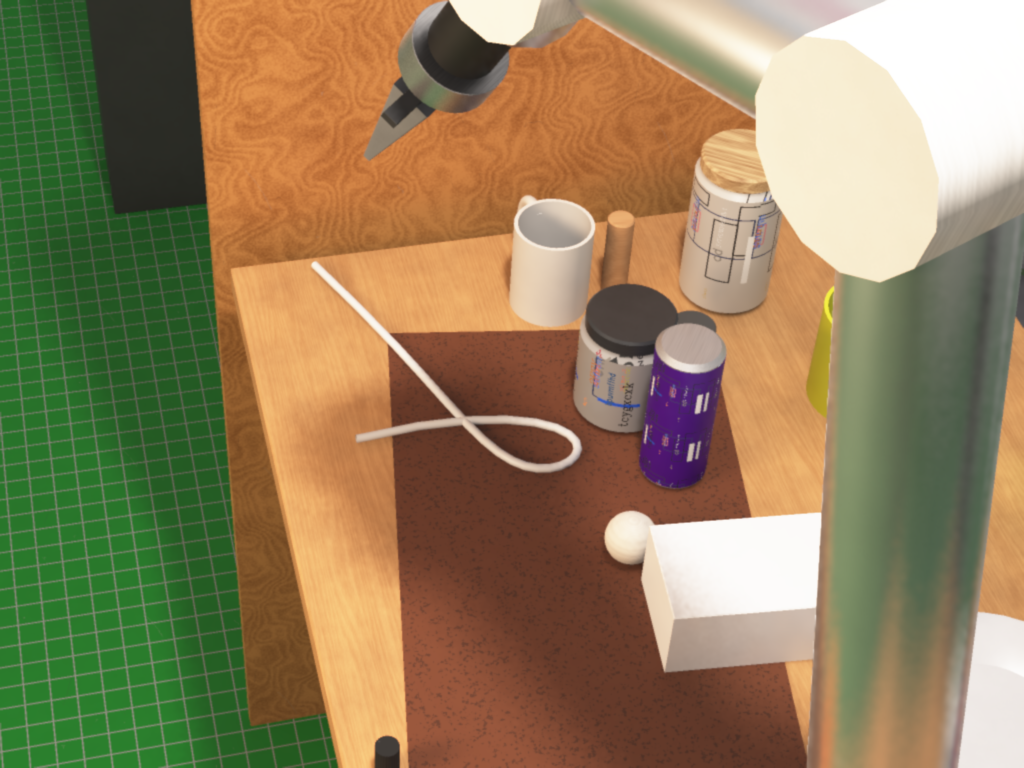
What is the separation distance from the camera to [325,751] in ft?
7.06

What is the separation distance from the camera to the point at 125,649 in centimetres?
224.3

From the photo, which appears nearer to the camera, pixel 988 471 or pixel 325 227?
pixel 988 471

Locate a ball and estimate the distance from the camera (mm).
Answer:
[628, 537], 1384 mm

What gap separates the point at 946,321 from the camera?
2.556ft

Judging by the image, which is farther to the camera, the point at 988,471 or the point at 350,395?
the point at 350,395

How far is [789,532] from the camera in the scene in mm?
1359

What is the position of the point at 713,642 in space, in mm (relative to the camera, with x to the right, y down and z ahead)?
(142, 182, 1322)

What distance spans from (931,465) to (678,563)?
0.52 m

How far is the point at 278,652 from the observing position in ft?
6.86

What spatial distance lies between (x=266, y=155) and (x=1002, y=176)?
0.98 metres

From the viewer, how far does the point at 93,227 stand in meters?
2.80

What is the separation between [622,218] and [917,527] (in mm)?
766

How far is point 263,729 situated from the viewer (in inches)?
85.45

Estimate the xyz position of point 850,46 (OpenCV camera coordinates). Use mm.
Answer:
(128, -128, 711)

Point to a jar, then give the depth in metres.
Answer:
(729, 226), 1.547 metres

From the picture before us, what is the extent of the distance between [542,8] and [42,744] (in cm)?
148.1

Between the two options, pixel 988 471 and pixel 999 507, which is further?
pixel 999 507

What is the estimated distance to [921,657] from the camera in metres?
0.89
